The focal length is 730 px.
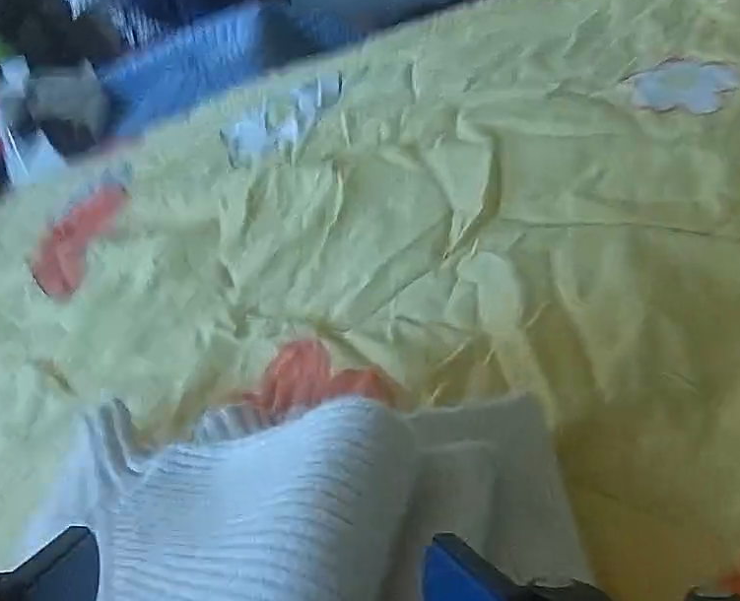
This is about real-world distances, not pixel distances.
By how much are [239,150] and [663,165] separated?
31.1 centimetres

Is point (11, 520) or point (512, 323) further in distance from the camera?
point (11, 520)

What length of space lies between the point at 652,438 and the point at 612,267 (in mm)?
83

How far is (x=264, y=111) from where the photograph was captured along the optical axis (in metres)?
0.551

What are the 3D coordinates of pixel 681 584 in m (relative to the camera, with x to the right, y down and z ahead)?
(0.094, 0.080, 0.189)

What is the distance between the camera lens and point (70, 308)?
46.6 centimetres

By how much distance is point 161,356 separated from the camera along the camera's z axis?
15.15 inches

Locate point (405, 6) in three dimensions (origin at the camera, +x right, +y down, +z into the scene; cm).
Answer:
(9.4, -66.4, 156.5)

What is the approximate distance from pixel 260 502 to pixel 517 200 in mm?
206

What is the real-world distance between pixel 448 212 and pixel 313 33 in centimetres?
48.0

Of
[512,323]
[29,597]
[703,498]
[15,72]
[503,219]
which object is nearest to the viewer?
[29,597]

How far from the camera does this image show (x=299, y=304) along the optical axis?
1.194ft

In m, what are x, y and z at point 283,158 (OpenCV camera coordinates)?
(-0.056, -0.095, 0.477)

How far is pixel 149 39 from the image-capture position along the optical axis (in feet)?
4.895

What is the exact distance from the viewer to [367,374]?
12.14 inches

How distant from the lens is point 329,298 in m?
0.357

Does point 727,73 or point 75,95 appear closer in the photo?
point 727,73

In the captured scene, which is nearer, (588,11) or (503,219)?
(503,219)

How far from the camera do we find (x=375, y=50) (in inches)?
21.27

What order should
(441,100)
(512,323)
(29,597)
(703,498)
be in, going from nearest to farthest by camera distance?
(29,597) < (703,498) < (512,323) < (441,100)

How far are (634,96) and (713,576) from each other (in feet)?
0.853

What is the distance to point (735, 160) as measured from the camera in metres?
0.299

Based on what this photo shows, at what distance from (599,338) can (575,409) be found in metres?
0.032
